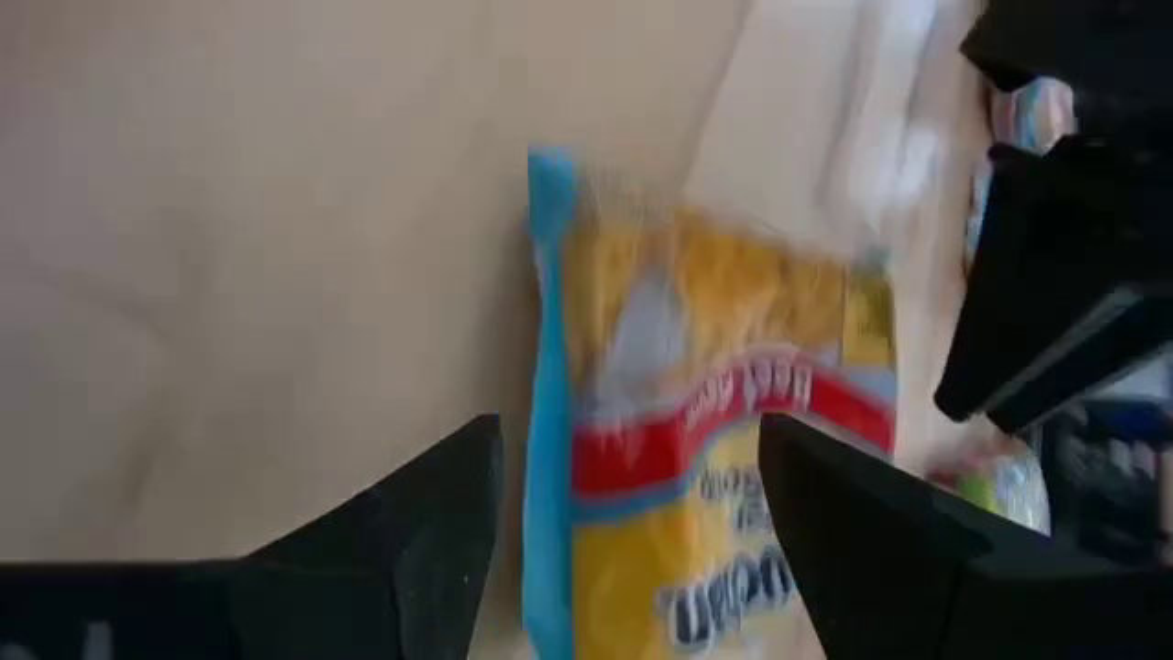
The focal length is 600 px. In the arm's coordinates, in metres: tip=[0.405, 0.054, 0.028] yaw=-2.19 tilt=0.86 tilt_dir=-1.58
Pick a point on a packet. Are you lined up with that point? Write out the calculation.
Packet: at (715, 329)
Where the gripper would land, going straight down: (579, 429)
Error right in the picture ≈ 0.034 m
Error up in the picture ≈ 0.022 m
Picture right, in the arm's axes = (cos(yaw), sin(yaw)) = (cos(-2.19), sin(-2.19)) = (-0.580, -0.814)
Picture up, in the arm's axes = (-sin(yaw), cos(yaw)) = (0.814, -0.580)
Move = error right * picture right + error up * picture up = 0.034 * (-0.580, -0.814) + 0.022 * (0.814, -0.580) = (-0.002, -0.040) m
New position = tip + move = (0.405, 0.054) + (-0.002, -0.040) = (0.403, 0.014) m
Distance to move = sqrt((-0.002)^2 + (-0.040)^2) = 0.040 m
Lined up (within 0.02 m)? 0.040 >= 0.02, so no
